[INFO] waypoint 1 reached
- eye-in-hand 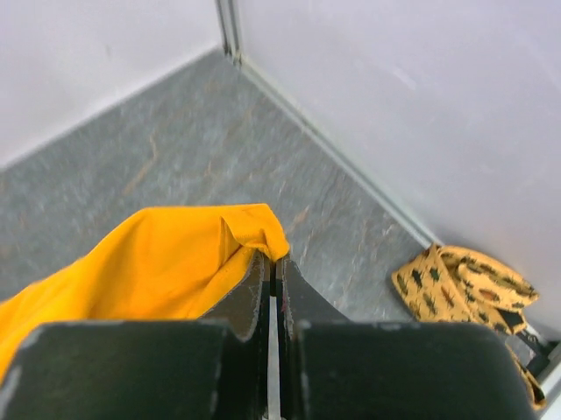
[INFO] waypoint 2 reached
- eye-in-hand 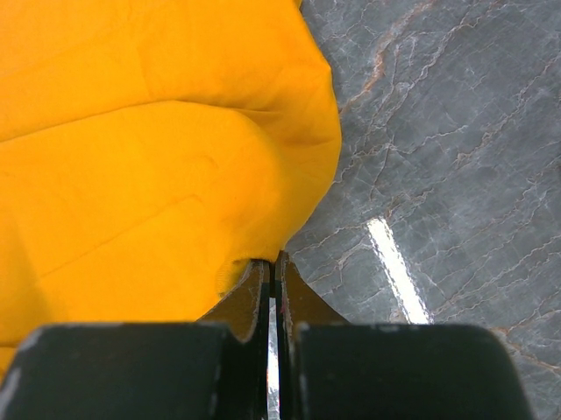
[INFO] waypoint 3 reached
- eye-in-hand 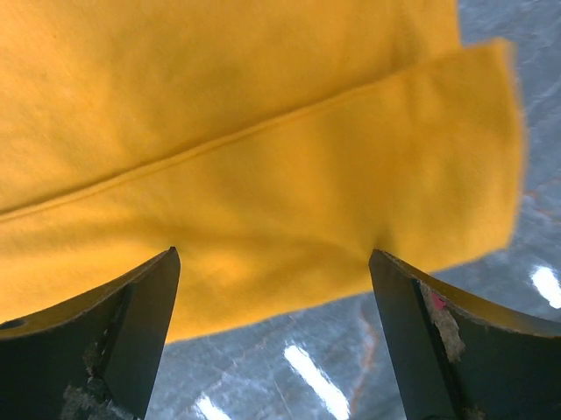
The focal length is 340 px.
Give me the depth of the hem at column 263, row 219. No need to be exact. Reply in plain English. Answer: The hem at column 263, row 219 appears at a camera distance of 153 mm.
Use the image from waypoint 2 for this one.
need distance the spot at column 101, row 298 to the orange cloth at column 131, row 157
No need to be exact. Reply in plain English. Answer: In the real scene, the spot at column 101, row 298 and the orange cloth at column 131, row 157 are separated by 135 mm, point to point.
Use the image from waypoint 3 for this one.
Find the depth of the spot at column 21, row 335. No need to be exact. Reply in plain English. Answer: The range from the camera to the spot at column 21, row 335 is 62 mm.
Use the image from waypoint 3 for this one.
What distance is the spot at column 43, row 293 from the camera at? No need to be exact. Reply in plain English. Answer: In camera coordinates, the spot at column 43, row 293 has a depth of 163 mm.
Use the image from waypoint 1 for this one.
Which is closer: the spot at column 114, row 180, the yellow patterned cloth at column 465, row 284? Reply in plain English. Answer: Of the spot at column 114, row 180 and the yellow patterned cloth at column 465, row 284, the lower depth value goes to the yellow patterned cloth at column 465, row 284.
